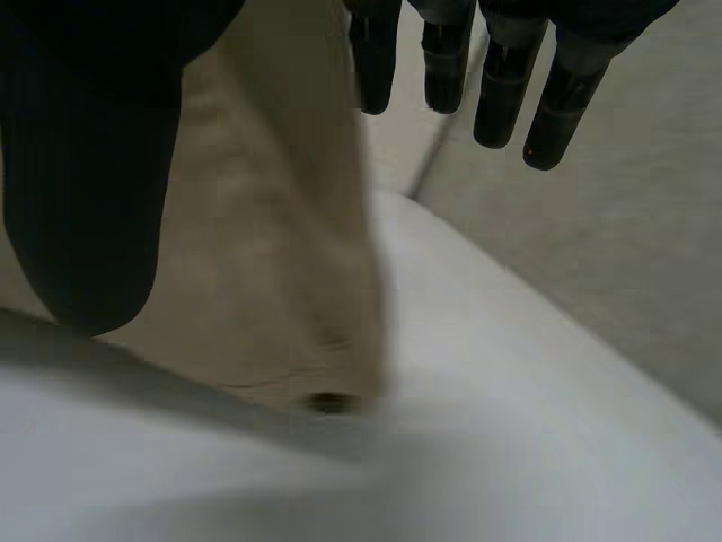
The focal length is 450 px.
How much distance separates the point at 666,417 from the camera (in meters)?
0.436

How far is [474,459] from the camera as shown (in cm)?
25.1

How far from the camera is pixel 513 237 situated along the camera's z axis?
690 mm

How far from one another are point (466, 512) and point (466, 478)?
23 mm

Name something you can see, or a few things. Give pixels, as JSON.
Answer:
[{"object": "shorts", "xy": [271, 226]}]

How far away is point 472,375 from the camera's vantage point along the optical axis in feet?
1.115

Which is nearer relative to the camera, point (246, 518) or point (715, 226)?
point (246, 518)

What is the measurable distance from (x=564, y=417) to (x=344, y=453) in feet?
0.697

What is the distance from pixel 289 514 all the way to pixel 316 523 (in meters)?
0.011

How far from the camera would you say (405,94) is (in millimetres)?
793

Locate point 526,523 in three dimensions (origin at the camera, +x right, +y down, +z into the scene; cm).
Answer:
(8.5, 12.9, 22.2)

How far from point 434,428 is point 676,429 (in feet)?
1.017

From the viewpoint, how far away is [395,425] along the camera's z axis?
0.815ft

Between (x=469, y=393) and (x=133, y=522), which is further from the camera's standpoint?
(x=469, y=393)

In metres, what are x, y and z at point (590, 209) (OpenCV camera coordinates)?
(0.315, -0.078, 0.596)

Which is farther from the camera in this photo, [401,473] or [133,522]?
[401,473]

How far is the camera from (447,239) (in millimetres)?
718

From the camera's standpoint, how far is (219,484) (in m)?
0.172
